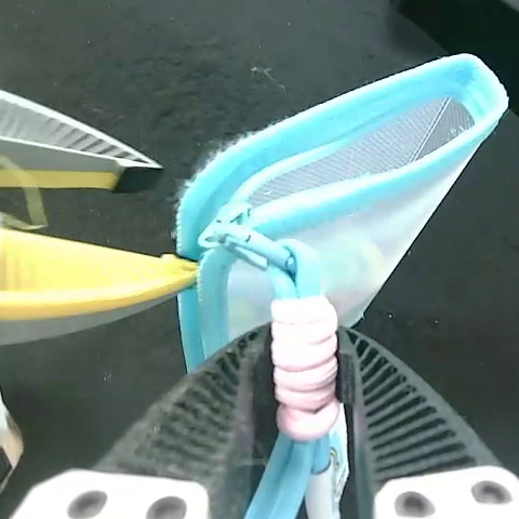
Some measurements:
Planning a pinch grasp on the pink coil: how wide is it? (in inches) Tell me briefly. -> Roughly 0.6 in.
How long is the pink coil please? (in inches) Tell me briefly. -> Approximately 1.4 in.
